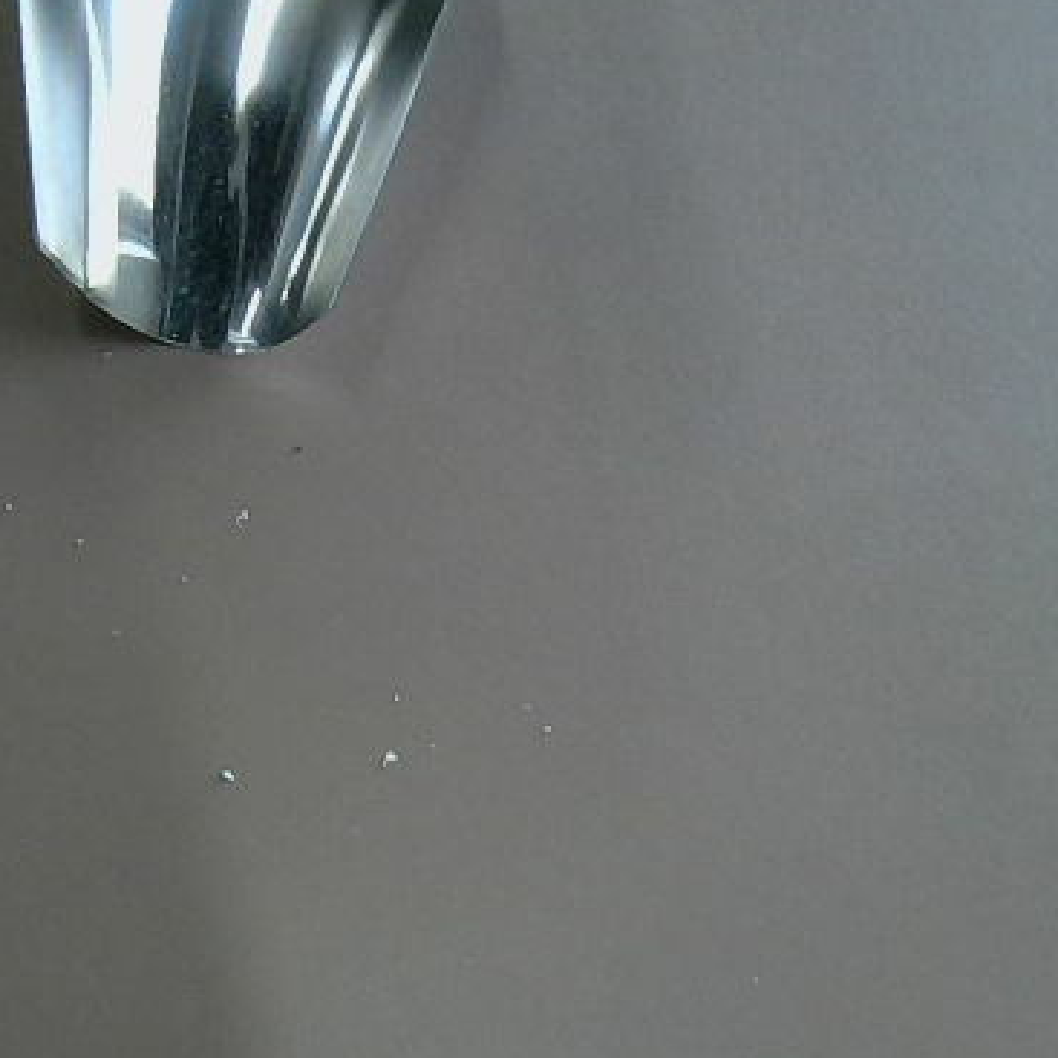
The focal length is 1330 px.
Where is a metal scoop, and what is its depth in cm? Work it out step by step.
Location: (220, 61)
Endpoints: (30, 134), (399, 134)
Size in pixels = 399 − 30 = 369 px
Actual size ≈ 8.2 cm
Depth = focal length × actual size / size in pixels = 1330 × 8.2 / 369 = 29.6 cm
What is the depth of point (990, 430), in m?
0.319
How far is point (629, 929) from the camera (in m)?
0.325
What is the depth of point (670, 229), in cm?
31.8
